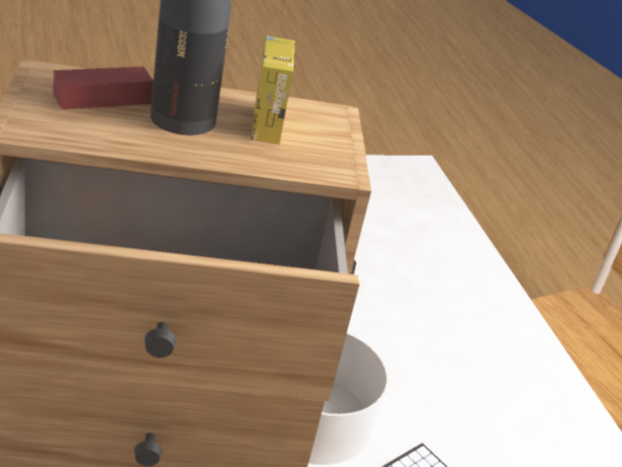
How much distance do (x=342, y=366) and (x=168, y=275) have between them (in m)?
0.843

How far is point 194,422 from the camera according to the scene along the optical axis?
91.8 centimetres

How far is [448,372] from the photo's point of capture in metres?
1.695

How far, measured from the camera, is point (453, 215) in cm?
213.1

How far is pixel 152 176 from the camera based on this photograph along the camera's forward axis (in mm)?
932

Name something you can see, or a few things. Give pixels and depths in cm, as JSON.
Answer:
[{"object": "box", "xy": [273, 89], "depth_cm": 90.4}, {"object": "block", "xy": [102, 87], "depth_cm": 92.4}]

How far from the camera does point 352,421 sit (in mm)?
1419

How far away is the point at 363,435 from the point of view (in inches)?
57.86

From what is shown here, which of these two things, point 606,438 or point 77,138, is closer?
point 77,138

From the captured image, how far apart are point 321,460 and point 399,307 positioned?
44.7 cm

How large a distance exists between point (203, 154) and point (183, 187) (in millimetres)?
56

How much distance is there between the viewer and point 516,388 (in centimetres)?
169.1

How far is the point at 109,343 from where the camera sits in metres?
0.831

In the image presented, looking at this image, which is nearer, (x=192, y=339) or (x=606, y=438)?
(x=192, y=339)

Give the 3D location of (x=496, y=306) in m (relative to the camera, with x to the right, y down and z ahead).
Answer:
(0.372, 0.148, 1.879)

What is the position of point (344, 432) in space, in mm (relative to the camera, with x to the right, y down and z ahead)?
(51, 304, 1429)

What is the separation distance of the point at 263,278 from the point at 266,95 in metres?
0.206
